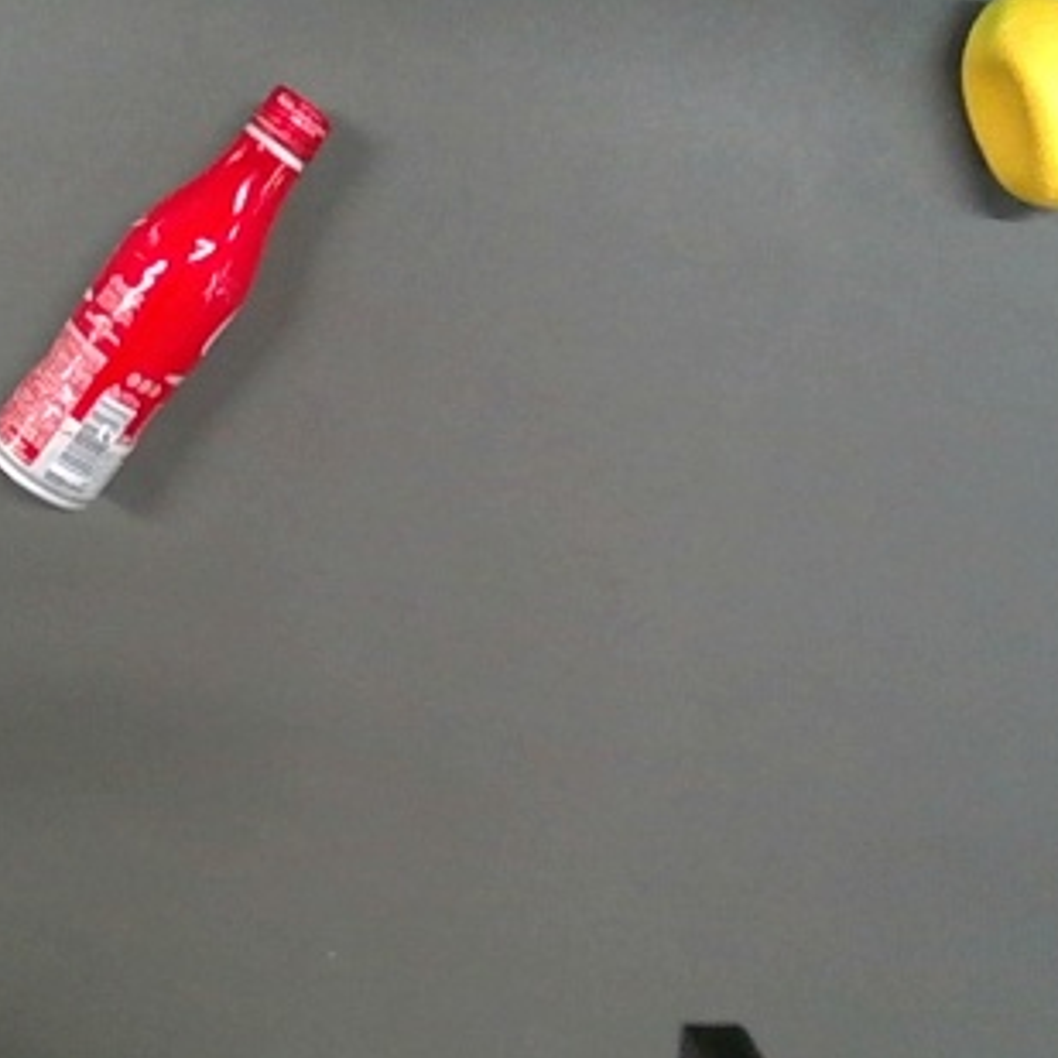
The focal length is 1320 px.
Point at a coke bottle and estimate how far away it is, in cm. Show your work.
Pixel: (179, 272)
Opposite edges: (26, 488), (306, 100)
Apparent size = sqrt((306 - 26)^2 + (488 - 100)^2) = 478 px
Actual size: about 18.7 cm
Depth = focal length * actual size / apparent size = 1320 * 18.7 / 478 = 51.6 cm
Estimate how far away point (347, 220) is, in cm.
55.0
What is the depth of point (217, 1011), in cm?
64.2
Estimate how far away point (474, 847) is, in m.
0.62
